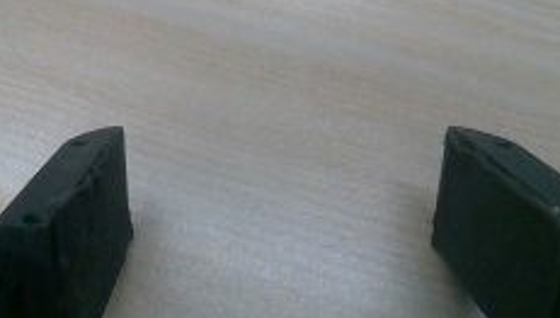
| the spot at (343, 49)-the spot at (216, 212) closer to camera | spot at (216, 212) |
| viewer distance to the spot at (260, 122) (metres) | 0.132 |
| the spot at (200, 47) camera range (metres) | 0.140 |
